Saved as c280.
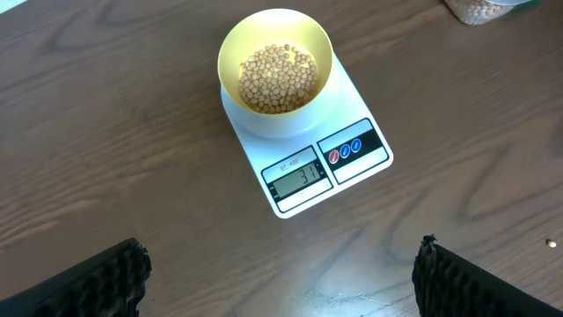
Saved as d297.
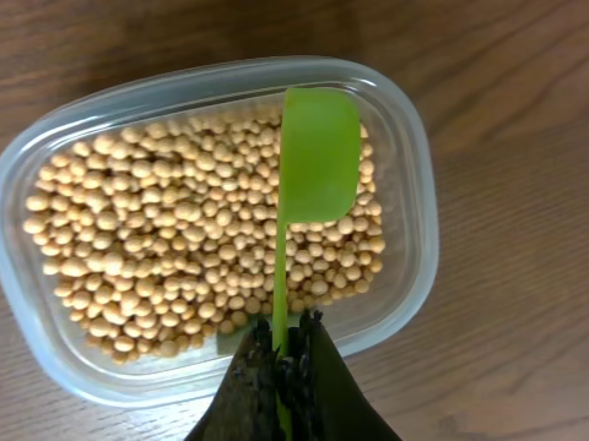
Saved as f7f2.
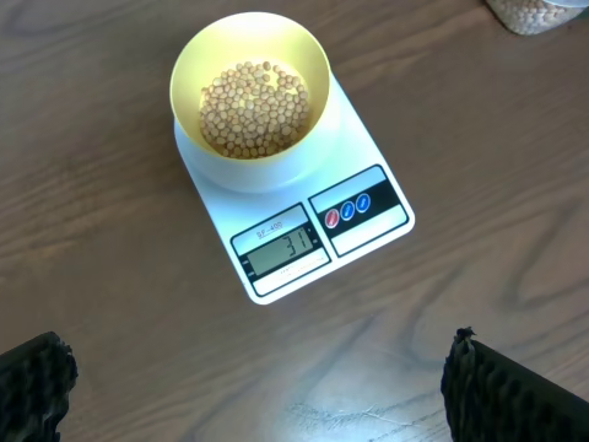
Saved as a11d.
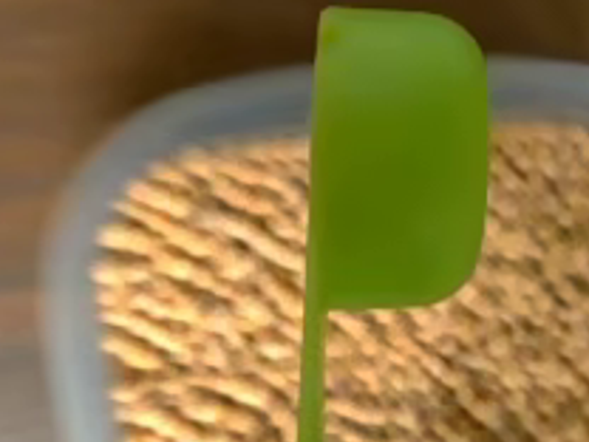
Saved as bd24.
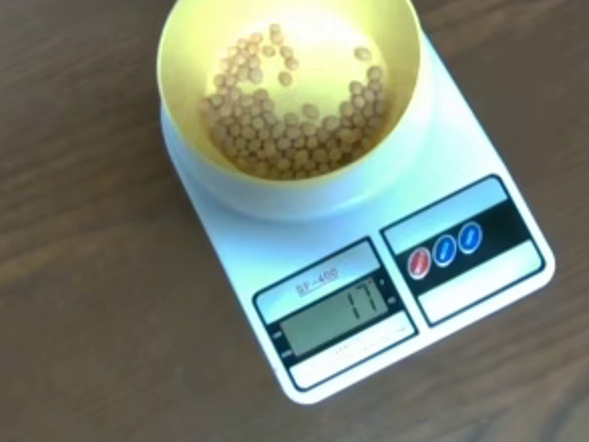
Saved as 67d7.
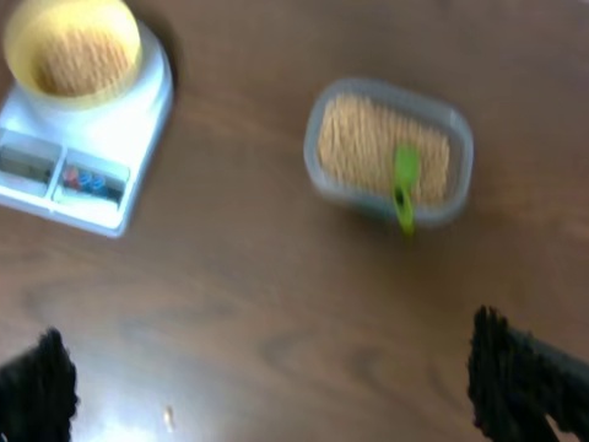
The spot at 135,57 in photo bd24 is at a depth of 39.8 cm.
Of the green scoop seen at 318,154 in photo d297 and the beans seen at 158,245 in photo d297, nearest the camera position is the green scoop.
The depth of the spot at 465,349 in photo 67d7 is 42.8 cm.
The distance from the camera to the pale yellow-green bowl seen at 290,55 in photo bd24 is 33.4 cm.
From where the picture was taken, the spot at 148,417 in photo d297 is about 23.3 cm away.
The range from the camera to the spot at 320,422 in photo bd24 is 32.9 cm.
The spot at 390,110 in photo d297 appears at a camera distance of 15.0 cm.
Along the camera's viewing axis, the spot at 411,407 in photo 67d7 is 40.6 cm out.
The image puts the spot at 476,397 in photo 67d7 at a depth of 9.1 cm.
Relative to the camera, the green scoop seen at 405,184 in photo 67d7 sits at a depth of 40.8 cm.
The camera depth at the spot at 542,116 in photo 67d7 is 51.2 cm.
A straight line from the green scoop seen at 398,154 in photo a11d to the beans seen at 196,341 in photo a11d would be 9.8 cm long.
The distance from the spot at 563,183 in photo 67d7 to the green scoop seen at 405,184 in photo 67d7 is 22.4 cm.
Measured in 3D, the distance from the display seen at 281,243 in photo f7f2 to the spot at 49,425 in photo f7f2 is 24.8 cm.
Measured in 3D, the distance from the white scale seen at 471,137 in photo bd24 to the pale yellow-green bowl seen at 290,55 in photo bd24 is 10.1 cm.
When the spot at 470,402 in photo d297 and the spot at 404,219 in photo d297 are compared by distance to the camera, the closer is the spot at 404,219 in photo d297.
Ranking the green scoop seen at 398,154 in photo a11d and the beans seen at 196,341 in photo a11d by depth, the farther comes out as the beans.
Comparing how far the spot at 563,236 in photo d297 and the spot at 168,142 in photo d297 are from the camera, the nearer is the spot at 168,142 in photo d297.
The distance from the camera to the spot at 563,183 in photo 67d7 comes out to 49.4 cm.
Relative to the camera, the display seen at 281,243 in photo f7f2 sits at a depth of 32.8 cm.
